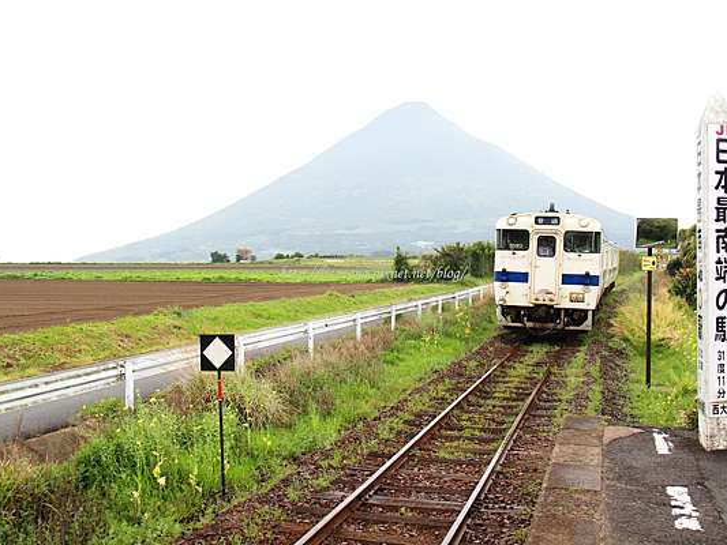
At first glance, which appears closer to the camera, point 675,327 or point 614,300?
point 675,327

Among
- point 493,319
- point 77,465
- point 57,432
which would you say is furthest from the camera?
point 493,319

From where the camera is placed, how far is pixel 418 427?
10187 mm

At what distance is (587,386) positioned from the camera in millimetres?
13233

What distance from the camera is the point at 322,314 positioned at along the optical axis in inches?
1157

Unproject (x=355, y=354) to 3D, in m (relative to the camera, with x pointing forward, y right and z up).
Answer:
(14.53, -0.16, -1.64)

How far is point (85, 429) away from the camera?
8760 millimetres

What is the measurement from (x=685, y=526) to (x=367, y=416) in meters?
5.29

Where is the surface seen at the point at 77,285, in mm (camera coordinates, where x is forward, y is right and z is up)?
(50399, -19652, -892)

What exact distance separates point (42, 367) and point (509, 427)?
10980mm

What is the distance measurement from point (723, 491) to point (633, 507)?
1120 mm

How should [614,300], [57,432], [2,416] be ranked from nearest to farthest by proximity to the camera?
[57,432] → [2,416] → [614,300]

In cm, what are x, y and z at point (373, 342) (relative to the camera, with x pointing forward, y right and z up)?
(1637, 21, -157)

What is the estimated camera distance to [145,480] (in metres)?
7.45

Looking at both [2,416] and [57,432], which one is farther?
[2,416]

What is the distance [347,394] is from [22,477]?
597 centimetres

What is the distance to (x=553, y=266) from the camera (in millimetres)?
18458

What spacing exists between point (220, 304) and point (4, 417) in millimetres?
20911

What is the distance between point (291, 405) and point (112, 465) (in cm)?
360

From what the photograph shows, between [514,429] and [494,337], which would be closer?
[514,429]

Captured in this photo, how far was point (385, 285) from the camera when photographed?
1946 inches

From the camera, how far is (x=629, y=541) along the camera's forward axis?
599cm

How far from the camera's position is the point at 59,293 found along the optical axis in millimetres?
41431
